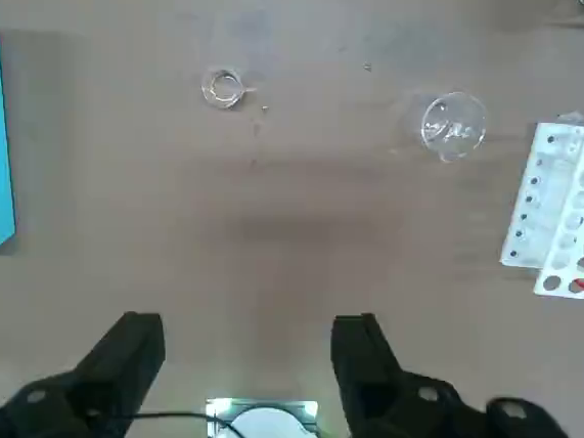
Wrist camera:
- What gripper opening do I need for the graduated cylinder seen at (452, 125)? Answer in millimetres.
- about 92 mm
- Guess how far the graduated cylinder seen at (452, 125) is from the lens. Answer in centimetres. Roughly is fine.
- about 56 cm
